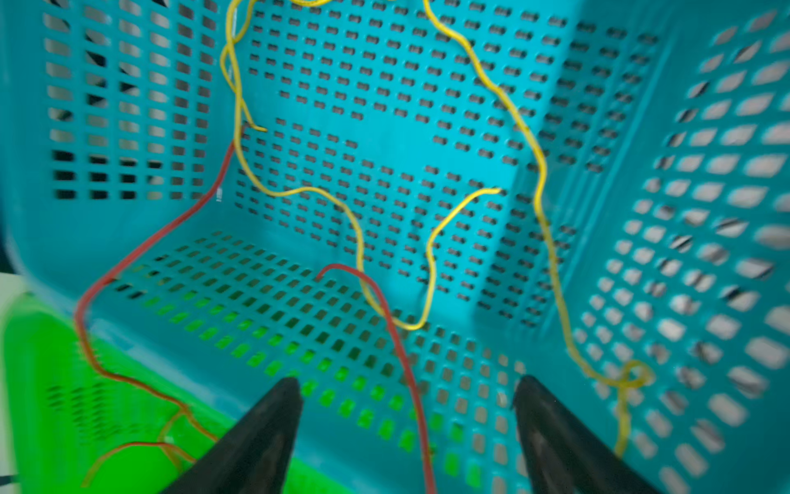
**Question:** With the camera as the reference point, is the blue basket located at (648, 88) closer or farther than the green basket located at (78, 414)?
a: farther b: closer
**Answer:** b: closer

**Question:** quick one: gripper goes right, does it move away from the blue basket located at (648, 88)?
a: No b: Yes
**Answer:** a: No

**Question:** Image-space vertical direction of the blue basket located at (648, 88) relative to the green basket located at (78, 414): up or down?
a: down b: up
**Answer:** b: up

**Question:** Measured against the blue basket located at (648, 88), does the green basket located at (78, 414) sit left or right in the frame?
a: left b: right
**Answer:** a: left

